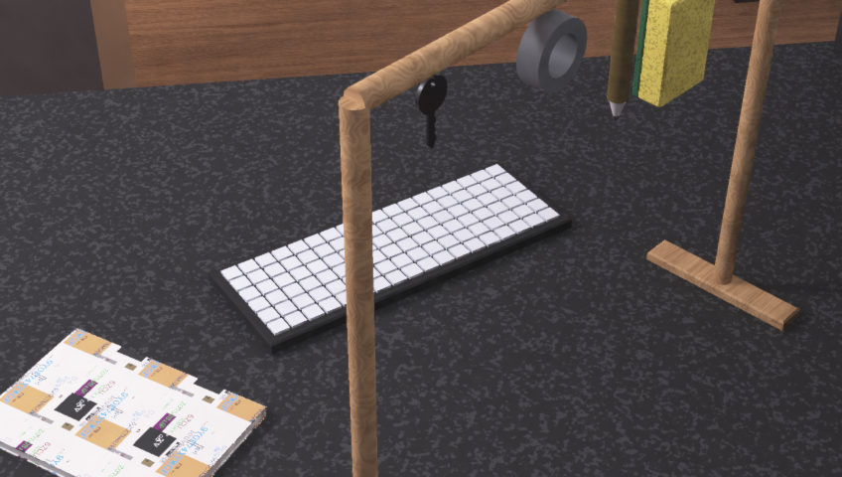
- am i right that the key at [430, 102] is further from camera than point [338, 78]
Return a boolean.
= False
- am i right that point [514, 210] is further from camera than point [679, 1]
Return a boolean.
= True
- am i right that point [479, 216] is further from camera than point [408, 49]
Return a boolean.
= False
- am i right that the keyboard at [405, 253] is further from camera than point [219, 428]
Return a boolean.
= True
